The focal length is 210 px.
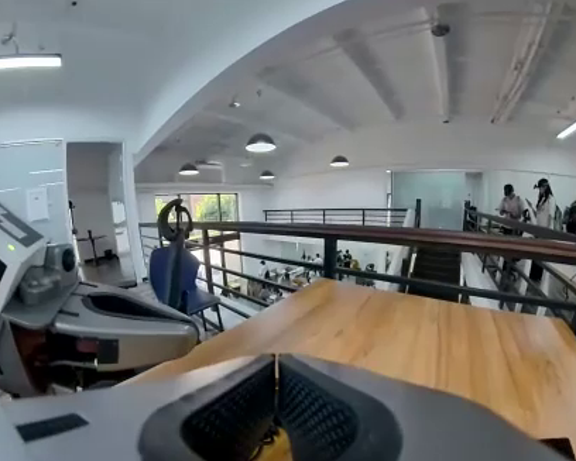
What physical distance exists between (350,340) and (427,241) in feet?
1.783

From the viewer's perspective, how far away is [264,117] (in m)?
5.080

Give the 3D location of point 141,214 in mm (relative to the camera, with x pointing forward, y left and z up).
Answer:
(5182, 4029, 490)

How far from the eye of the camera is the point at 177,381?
0.208ft

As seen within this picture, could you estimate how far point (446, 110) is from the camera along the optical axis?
402.9 centimetres

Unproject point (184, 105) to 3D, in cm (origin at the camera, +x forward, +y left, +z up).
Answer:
(175.9, 97.0, 121.1)

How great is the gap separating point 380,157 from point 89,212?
7.802 m

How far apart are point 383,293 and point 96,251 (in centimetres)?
609.8

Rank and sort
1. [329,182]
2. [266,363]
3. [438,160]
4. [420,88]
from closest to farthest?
[266,363] < [420,88] < [438,160] < [329,182]

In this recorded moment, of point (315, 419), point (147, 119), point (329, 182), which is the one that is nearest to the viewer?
point (315, 419)

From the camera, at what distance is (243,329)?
0.555 metres

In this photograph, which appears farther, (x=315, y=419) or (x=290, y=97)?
(x=290, y=97)

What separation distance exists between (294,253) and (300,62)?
16.543ft

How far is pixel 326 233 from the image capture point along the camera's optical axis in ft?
3.454

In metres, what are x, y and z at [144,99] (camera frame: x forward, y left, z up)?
(2.598, 2.133, 2.032)

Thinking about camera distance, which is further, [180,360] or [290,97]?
[290,97]

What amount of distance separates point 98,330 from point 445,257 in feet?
21.096

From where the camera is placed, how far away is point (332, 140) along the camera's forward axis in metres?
6.420

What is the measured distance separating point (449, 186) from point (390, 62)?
13.141ft

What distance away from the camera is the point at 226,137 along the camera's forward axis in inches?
234.09

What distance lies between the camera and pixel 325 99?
4448 mm

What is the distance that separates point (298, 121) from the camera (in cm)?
544.2
